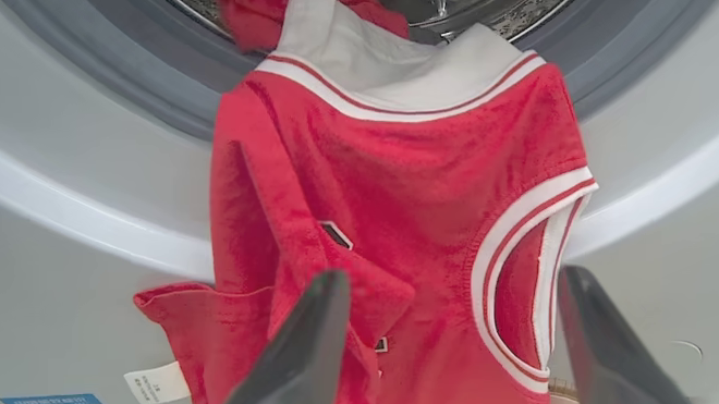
Find the depth of the spot at pixel (551, 223). (Unit: m) Use a full sentence.
Answer: Along the camera's viewing axis, the spot at pixel (551, 223) is 0.257 m out.
How far is the spot at pixel (443, 218) from me, looking through this camera? (Unit: m) Use a full sentence.
Answer: The range from the camera to the spot at pixel (443, 218) is 0.265 m.
Would the spot at pixel (642, 288) be farther from the viewpoint than the spot at pixel (457, 110)?
Answer: Yes.
Report the depth value at the spot at pixel (233, 239). (Unit: m) Use a full sentence.
Answer: The camera's distance to the spot at pixel (233, 239) comes out to 0.257 m.
How far off is the spot at pixel (125, 256) from whoever took this picture? (Unit: m) Use a full sentence.
Answer: The z-distance from the camera to the spot at pixel (125, 256) is 0.295 m.
Find the distance between the spot at pixel (672, 315) and the camera. (Unit: m) Use a full sentence.
Answer: The range from the camera to the spot at pixel (672, 315) is 0.335 m.
